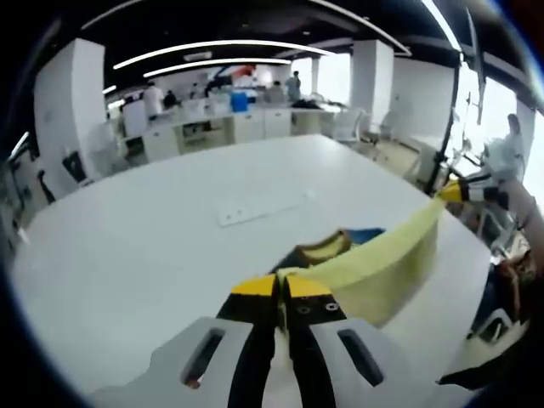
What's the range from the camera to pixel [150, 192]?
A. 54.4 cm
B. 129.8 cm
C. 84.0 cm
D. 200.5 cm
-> A. 54.4 cm
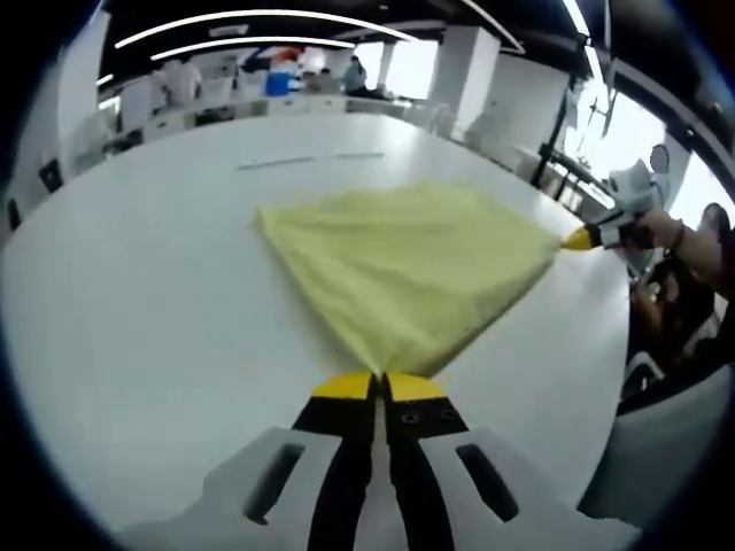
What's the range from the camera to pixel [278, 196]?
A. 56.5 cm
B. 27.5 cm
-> B. 27.5 cm
